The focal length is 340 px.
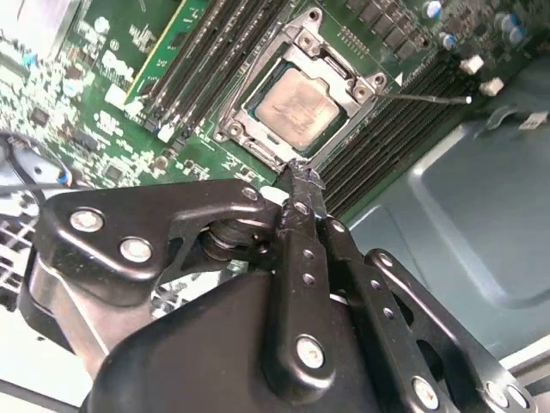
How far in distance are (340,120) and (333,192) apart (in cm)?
5.5

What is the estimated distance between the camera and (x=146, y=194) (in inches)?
3.45

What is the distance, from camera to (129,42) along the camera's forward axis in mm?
203

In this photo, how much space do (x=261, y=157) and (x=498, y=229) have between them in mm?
145

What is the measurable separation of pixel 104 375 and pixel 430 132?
9.26 inches

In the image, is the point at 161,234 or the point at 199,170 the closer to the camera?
the point at 161,234

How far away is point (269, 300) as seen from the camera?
0.077m

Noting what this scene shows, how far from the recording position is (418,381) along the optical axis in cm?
6.7

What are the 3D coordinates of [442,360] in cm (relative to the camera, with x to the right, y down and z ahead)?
(4.7, 4.3, 9.3)

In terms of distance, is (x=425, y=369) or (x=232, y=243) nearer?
(x=425, y=369)

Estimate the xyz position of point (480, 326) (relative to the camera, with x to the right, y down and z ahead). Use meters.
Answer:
(0.088, 0.052, 0.143)

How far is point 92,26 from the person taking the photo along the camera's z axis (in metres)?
0.199

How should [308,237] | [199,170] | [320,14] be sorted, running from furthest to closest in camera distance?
[199,170] → [320,14] → [308,237]

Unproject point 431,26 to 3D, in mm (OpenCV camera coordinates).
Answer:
(92, -104, 196)

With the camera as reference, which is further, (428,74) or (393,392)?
(428,74)

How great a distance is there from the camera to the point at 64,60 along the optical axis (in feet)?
0.684

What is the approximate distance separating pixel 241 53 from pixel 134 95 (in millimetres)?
67

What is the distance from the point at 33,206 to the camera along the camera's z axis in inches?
11.17

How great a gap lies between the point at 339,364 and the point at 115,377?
43mm

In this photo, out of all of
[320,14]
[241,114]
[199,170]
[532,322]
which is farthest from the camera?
[199,170]

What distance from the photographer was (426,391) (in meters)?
0.065

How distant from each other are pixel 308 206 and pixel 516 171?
12.5 centimetres

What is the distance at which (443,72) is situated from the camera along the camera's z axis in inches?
8.20
